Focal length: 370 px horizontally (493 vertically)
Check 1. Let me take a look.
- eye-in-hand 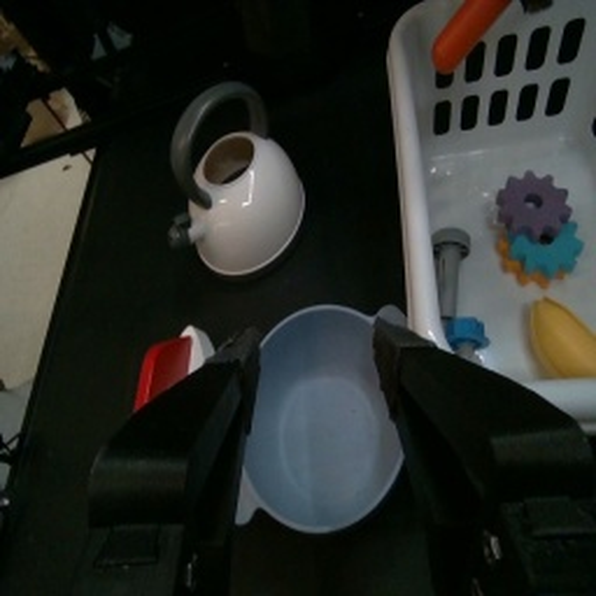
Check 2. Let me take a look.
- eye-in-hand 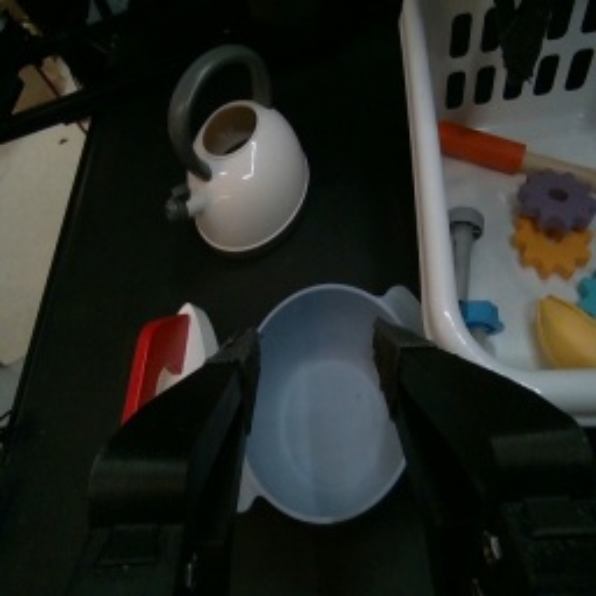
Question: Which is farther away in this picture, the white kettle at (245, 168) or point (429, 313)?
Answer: The white kettle at (245, 168) is further away.

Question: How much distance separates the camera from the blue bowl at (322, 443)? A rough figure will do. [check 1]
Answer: 277 mm from the camera.

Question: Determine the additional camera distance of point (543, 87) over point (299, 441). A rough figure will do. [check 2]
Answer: The gap is 63 mm.

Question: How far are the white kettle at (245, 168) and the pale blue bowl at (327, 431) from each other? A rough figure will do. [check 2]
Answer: I get 178 mm.

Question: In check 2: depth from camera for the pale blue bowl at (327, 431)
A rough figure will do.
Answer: Roughly 265 mm.

